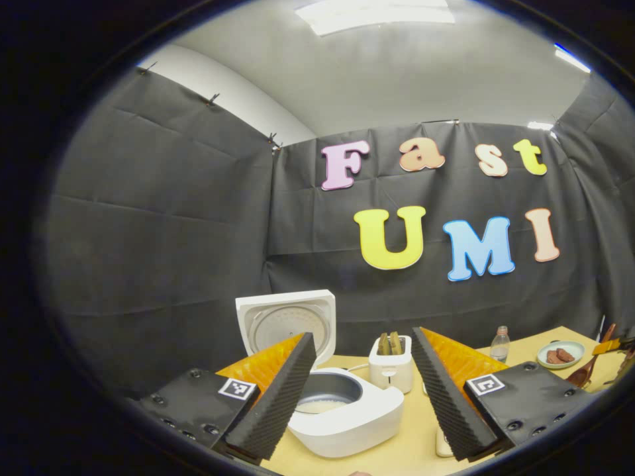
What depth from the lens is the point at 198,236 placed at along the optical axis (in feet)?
2.762

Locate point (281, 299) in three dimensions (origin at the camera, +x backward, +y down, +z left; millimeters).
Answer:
(-444, 151, 82)

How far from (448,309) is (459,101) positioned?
2876 millimetres

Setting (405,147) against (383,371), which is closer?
(383,371)

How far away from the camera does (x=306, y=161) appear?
1245mm

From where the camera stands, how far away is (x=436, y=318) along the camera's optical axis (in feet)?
2.499

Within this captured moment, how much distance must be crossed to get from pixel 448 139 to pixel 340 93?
2.221 metres

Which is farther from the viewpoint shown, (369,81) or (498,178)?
(369,81)

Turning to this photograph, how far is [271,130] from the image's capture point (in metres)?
2.524

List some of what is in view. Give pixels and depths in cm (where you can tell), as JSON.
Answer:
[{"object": "plate", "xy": [560, 354]}, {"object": "spoon", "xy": [583, 375]}, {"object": "cooker", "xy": [347, 413]}, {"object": "toaster", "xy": [390, 363], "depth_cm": 47.1}, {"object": "bottle", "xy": [500, 343], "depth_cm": 36.0}, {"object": "table", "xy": [413, 442]}]

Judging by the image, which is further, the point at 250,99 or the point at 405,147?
the point at 250,99

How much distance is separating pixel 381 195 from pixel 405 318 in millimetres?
683

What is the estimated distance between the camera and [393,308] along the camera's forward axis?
853 millimetres

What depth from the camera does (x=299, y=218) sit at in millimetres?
1154

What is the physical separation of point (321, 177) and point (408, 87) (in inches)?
85.07

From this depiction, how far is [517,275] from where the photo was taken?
61.8cm

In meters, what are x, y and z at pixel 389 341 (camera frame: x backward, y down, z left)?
(-0.628, 0.414, -0.233)

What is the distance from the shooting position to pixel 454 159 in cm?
87.8
